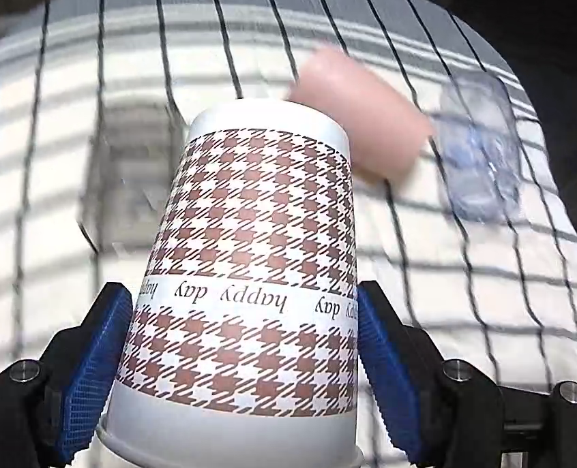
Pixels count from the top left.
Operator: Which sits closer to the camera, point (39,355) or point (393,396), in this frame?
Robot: point (393,396)
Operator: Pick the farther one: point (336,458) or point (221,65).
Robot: point (221,65)
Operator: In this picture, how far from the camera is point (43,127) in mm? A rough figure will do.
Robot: 301 millimetres
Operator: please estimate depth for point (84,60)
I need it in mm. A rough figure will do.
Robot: 336 millimetres
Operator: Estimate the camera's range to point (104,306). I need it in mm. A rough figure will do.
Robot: 94 millimetres
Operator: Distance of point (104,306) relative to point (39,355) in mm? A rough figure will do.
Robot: 192 millimetres
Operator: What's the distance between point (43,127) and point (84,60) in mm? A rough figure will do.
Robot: 84 millimetres
